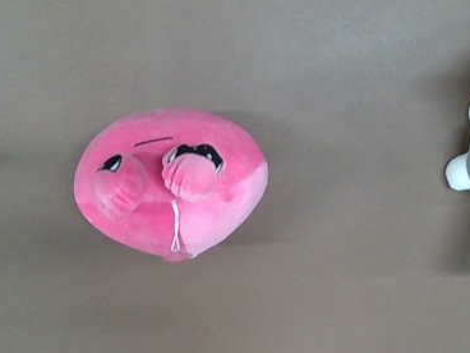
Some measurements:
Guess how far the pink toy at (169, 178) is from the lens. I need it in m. Approx. 0.39 m.
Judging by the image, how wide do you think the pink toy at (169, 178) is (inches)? Approx. 7 in.
